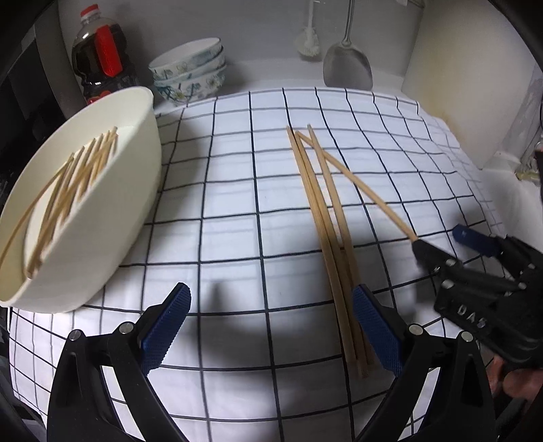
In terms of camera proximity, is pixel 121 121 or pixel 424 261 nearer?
pixel 424 261

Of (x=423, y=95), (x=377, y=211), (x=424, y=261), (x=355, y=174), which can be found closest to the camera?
(x=424, y=261)

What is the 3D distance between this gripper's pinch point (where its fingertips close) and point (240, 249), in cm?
3.7

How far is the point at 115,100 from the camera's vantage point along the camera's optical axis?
184 millimetres

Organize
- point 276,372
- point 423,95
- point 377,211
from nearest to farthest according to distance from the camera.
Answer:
point 276,372
point 377,211
point 423,95

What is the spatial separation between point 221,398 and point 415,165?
0.297 meters

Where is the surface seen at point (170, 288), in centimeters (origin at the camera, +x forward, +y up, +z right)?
(13.6, -4.5, -7.4)

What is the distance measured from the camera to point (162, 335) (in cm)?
7.4

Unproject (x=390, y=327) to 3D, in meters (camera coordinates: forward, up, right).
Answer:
(0.068, -0.041, 0.048)

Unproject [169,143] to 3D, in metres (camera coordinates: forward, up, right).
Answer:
(0.220, 0.102, -0.126)

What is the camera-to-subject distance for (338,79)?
257mm

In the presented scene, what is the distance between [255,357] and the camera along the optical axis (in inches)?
4.49

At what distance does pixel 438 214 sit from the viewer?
0.168 meters

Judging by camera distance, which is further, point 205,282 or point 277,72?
point 277,72

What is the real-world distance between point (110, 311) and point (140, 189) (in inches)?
4.03

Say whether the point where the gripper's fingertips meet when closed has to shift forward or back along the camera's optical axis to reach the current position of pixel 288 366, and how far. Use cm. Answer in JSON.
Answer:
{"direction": "back", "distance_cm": 2.0}

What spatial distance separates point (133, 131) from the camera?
0.352ft

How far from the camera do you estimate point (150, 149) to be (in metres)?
0.140

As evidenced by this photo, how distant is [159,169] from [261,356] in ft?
0.589

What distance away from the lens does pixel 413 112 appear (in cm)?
24.9

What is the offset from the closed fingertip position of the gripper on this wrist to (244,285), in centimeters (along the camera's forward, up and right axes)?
(0.9, -0.5, -1.8)

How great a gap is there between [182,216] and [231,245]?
54 millimetres

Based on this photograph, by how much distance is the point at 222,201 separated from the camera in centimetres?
17.6

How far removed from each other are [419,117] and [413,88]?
0.508 feet

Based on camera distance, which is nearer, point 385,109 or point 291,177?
point 291,177

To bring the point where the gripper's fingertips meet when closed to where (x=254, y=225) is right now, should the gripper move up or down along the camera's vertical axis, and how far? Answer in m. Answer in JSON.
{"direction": "up", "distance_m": 0.036}

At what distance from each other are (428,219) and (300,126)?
180 millimetres
